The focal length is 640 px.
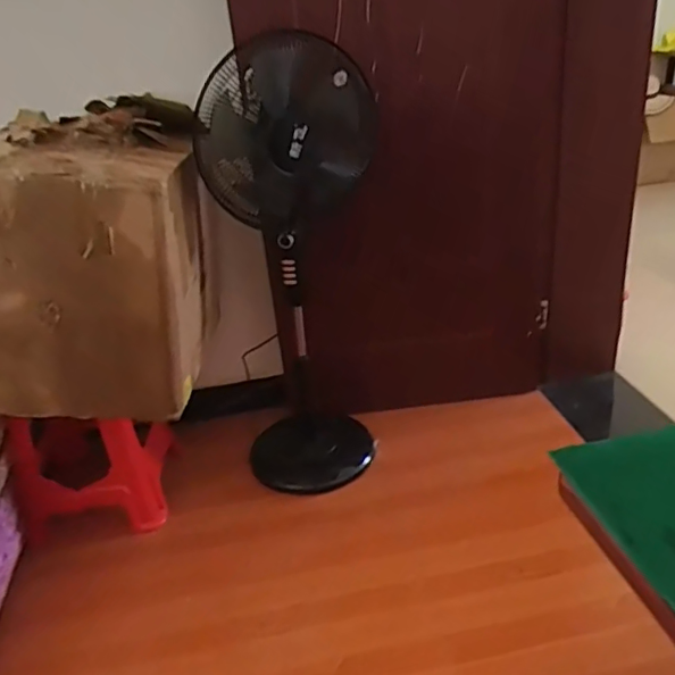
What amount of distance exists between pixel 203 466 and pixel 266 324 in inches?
21.32

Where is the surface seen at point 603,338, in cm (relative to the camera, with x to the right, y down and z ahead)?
(82.8, 0.2, 197.5)

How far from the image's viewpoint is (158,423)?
1.619 meters

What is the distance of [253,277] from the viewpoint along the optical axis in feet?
6.367

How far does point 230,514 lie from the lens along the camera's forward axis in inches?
65.67

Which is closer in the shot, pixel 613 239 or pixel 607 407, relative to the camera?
pixel 613 239

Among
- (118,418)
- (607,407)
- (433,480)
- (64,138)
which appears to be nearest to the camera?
(64,138)

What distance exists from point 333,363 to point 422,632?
0.723 m

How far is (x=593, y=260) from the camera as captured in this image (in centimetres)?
185.1

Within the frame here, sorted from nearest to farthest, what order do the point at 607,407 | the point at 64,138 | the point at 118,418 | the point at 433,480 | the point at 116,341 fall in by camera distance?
the point at 64,138 < the point at 116,341 < the point at 118,418 < the point at 433,480 < the point at 607,407

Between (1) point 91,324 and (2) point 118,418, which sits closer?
(1) point 91,324

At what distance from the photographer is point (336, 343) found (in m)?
1.708

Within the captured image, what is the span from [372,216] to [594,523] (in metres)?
1.147

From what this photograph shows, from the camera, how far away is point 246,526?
1626mm

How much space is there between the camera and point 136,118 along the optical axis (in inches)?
51.39

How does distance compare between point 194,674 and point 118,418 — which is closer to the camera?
point 194,674

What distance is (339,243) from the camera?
1.514 metres

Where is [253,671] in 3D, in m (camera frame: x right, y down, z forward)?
(-0.163, 0.650, 1.239)

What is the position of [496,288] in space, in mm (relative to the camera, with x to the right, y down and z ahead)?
(453, -141, 1817)

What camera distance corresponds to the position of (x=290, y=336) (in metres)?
1.641

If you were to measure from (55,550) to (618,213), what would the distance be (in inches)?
68.24

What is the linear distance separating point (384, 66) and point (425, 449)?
0.996 m

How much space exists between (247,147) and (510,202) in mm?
780
